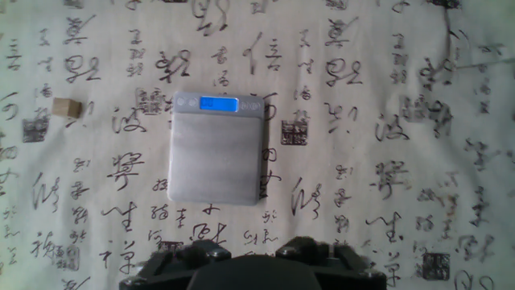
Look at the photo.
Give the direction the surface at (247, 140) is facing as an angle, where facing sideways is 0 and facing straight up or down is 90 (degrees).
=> 88
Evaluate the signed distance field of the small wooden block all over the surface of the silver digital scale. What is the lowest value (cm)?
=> 10.7
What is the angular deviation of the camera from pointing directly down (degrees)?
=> 1
